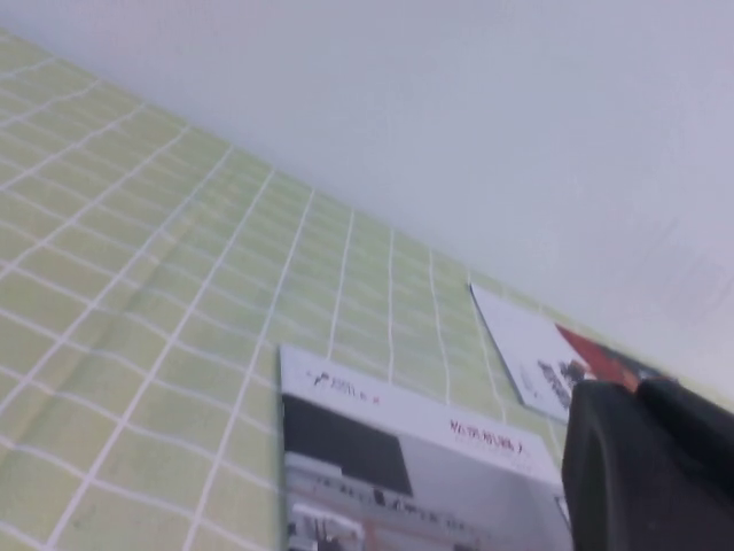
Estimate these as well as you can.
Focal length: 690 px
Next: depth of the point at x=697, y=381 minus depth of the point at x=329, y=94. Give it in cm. The point at x=697, y=381 sits 11.7 centimetres further back.
